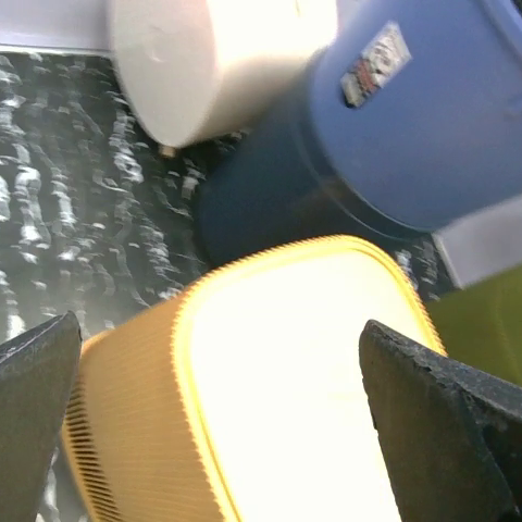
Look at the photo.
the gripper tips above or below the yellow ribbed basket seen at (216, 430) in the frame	Above
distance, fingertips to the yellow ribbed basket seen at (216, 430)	12.0 centimeters
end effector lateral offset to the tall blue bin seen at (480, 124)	Right 16.8 centimeters
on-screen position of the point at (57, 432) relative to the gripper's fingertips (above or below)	Below
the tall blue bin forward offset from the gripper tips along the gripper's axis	18.6 centimeters
